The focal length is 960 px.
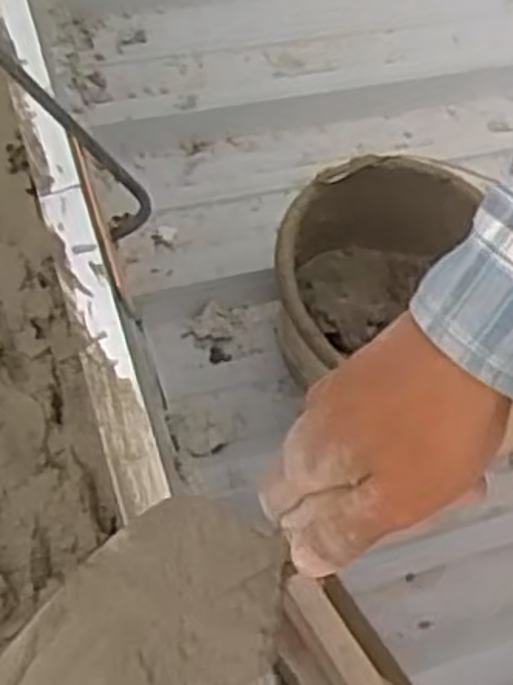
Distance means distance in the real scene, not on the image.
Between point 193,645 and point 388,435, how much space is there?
0.149 meters

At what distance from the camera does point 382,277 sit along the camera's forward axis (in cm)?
98.5

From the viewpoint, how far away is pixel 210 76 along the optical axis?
1.143m

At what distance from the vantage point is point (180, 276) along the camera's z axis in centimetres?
97.7

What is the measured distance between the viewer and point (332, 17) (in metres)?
1.230

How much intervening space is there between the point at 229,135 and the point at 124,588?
757 mm

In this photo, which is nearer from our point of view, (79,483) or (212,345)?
(79,483)

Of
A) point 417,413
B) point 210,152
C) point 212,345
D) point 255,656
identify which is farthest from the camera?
point 210,152

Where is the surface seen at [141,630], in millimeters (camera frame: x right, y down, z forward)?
(-51, 125, 432)

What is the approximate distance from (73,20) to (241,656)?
0.893m

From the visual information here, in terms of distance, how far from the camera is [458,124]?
46.94 inches

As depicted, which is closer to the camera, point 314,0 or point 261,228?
point 261,228

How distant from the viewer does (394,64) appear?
1212mm

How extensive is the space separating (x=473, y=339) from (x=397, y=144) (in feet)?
2.932

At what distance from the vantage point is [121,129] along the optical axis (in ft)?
3.460

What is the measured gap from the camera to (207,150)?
42.93 inches

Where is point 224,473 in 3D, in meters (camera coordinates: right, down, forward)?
(-0.030, 0.121, 0.901)

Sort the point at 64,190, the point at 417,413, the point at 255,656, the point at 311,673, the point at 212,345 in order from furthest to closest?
the point at 212,345, the point at 311,673, the point at 64,190, the point at 255,656, the point at 417,413

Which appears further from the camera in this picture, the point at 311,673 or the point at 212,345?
the point at 212,345

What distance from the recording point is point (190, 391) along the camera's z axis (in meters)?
0.958

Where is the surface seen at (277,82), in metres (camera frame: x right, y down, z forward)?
(0.026, -0.322, 1.164)

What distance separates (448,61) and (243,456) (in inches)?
24.39

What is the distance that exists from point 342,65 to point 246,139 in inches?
7.36
